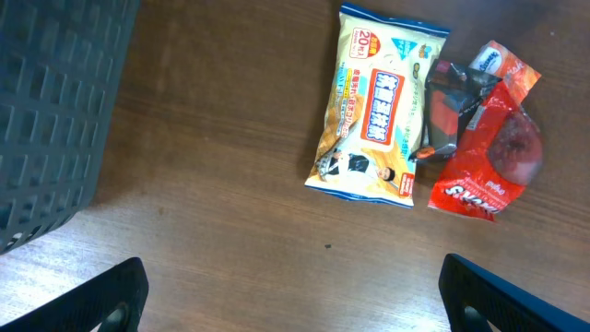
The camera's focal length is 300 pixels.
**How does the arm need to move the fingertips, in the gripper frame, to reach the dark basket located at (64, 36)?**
Shift 19.5 centimeters left, 6.1 centimeters up and 20.1 centimeters forward.

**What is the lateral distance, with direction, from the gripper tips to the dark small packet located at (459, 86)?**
Best guess: 19.7 centimeters right.

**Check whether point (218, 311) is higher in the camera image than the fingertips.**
No.

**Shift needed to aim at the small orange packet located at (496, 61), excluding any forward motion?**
Shift 24.1 centimeters right and 2.9 centimeters up.

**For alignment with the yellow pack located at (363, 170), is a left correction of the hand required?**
No.

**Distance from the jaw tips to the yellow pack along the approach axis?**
24.1 centimeters forward.

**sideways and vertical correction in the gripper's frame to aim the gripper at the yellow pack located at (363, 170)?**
In the end effector's frame, pointing the fingers straight at the yellow pack located at (363, 170) calls for a shift of 7.9 centimeters right and 8.5 centimeters down.

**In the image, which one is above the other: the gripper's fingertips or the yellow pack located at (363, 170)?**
In the image, the yellow pack located at (363, 170) is above the gripper's fingertips.

